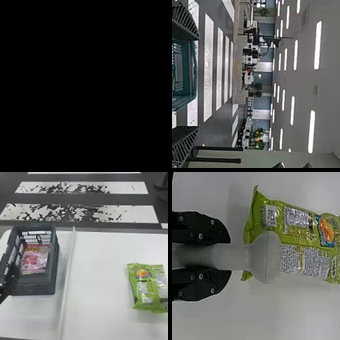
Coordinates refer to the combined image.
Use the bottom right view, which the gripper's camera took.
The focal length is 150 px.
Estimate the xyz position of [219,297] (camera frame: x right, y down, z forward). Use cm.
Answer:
(-6.3, 7.3, 27.8)

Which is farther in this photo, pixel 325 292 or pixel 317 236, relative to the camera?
pixel 325 292

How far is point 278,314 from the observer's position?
0.300 metres

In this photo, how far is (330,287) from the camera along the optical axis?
0.340 meters

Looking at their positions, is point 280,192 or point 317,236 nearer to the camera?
point 317,236

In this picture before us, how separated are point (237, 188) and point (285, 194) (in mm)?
106

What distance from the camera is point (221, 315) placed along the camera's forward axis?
0.275 metres

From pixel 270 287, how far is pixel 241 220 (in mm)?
144

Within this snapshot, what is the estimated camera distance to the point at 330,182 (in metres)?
0.381

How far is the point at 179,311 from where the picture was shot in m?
0.261

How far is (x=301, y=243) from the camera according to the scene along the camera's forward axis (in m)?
0.272

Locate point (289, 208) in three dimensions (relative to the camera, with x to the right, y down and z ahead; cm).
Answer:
(6.4, -9.0, 27.9)

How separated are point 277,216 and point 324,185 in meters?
0.212

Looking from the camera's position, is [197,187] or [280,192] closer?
[197,187]

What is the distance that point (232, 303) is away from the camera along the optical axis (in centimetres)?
28.2

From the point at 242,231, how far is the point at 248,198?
7.2 centimetres

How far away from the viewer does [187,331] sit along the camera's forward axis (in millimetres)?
260
